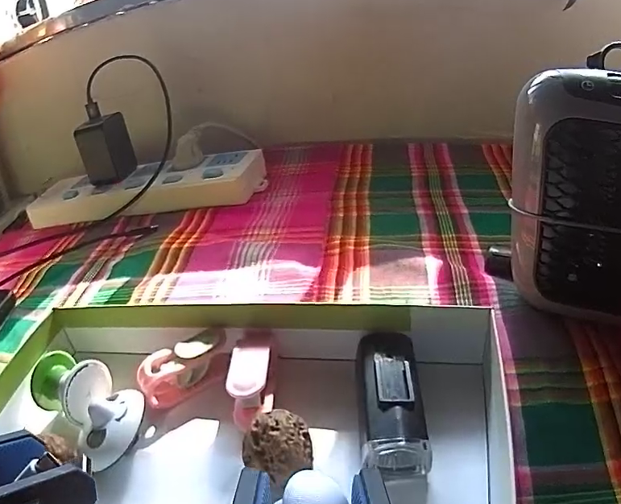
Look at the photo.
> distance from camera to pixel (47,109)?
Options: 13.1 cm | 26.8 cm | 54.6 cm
54.6 cm
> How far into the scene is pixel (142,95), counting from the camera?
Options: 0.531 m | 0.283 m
0.531 m
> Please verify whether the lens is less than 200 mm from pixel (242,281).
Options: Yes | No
No
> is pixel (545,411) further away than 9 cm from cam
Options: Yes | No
Yes
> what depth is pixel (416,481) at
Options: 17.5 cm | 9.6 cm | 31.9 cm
17.5 cm
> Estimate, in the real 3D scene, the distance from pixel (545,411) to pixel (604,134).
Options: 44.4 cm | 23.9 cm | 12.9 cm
12.9 cm
